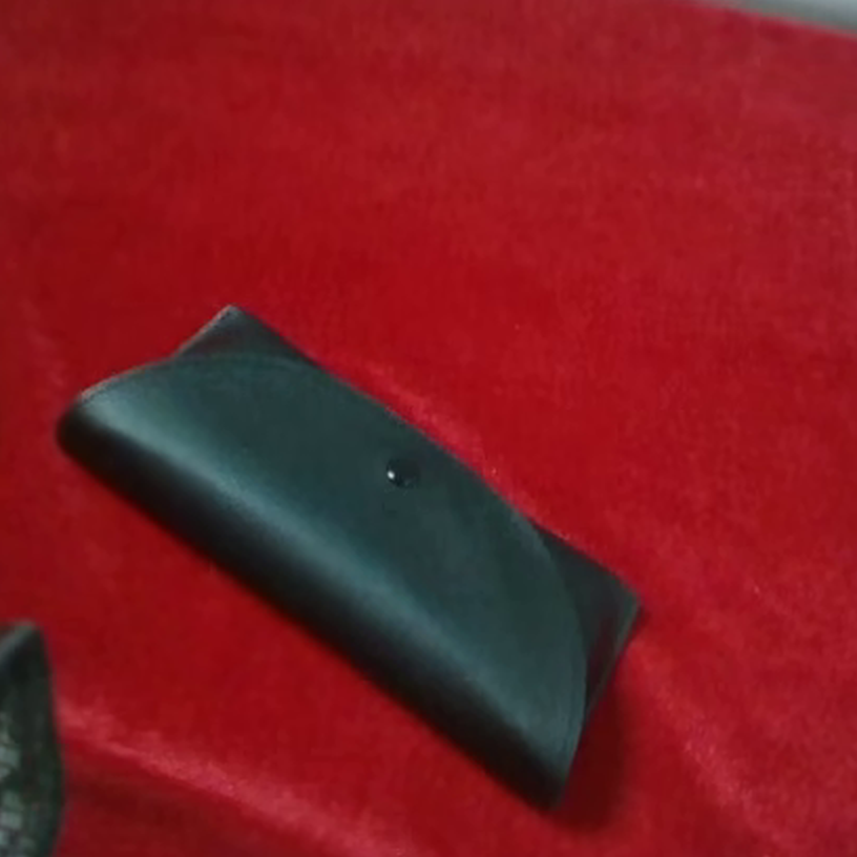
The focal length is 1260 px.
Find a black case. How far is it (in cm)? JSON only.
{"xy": [362, 542], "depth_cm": 35.6}
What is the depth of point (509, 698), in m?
0.345
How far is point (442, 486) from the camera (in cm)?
37.3
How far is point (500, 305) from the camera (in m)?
0.438
